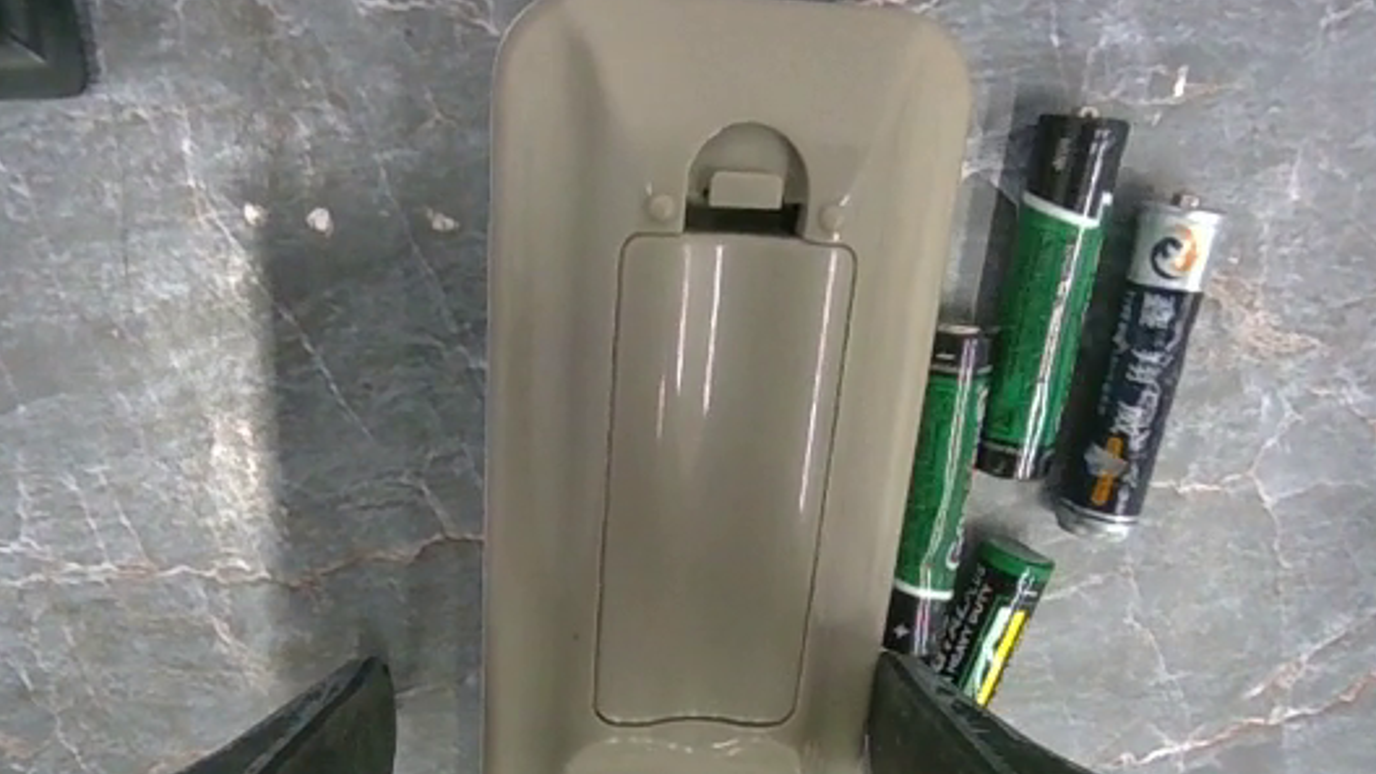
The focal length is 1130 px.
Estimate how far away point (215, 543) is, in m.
0.14
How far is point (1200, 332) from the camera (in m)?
0.14
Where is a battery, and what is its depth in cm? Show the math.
Location: (1163, 293)
Edges: (1091, 532), (1190, 197)
Apparent span = √((1190 − 1091)² + (532 − 197)²) = 349 px
Physical span ≈ 4.2 cm
Depth = focal length × physical span ÷ apparent span = 1130 × 4.2 ÷ 349 = 13.6 cm
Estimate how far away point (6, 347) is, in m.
0.13
